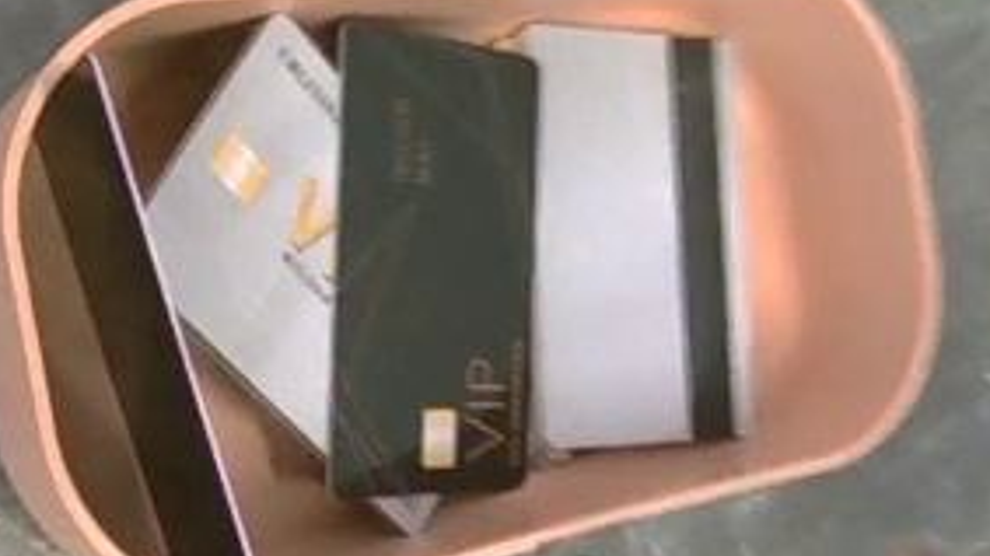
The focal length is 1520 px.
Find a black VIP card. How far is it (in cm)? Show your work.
Position in the image: (435, 96)
Endpoints: (428, 489), (440, 38)
Size in pixels = sqrt((440 - 428)^2 + (489 - 38)^2) = 451 px
Real size ≈ 8.4 cm
Depth = focal length * real size / size in pixels = 1520 * 8.4 / 451 = 28.3 cm
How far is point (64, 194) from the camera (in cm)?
24.0
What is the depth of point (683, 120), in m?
0.319
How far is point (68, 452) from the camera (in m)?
0.254
